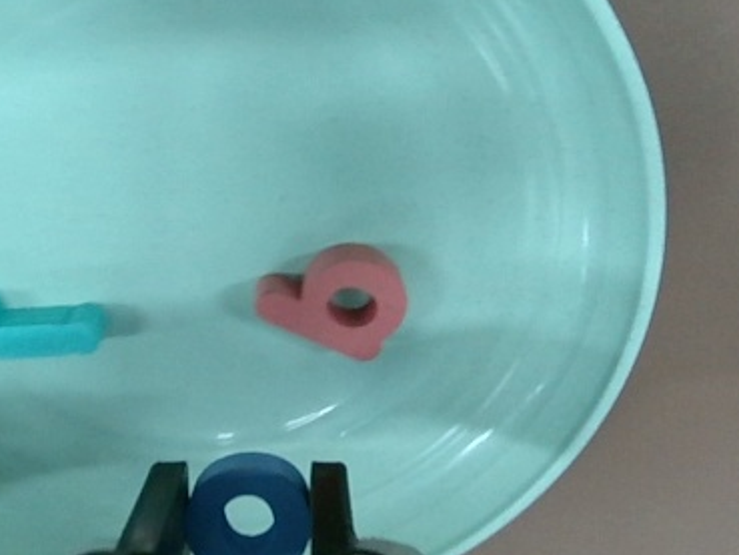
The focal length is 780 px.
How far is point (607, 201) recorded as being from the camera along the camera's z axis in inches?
6.43

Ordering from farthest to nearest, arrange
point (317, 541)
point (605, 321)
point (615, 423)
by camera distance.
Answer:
point (615, 423), point (605, 321), point (317, 541)

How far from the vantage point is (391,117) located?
0.161m

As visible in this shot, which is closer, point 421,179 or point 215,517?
point 215,517

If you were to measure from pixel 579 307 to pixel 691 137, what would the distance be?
0.047 metres

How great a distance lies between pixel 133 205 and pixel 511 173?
82mm

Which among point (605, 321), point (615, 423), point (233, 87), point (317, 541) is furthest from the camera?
point (615, 423)

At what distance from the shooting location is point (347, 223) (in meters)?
0.172

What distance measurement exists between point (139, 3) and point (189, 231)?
5.0 cm

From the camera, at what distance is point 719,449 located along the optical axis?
230 mm

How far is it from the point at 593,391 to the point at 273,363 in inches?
2.89

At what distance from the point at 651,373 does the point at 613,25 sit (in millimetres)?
106

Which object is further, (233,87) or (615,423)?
(615,423)

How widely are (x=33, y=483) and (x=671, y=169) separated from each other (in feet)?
0.565

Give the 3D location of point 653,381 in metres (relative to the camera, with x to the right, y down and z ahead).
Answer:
(0.074, 0.027, 0.215)

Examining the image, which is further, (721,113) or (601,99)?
(721,113)

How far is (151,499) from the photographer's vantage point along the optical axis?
0.470ft

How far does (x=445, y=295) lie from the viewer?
183mm

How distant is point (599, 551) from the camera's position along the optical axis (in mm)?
245

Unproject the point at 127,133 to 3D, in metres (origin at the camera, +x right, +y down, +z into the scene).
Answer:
(-0.050, -0.030, 0.156)

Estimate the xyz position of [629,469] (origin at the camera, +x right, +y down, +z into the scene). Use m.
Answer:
(0.072, 0.053, 0.230)

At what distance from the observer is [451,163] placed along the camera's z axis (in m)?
0.167

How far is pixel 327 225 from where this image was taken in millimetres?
172
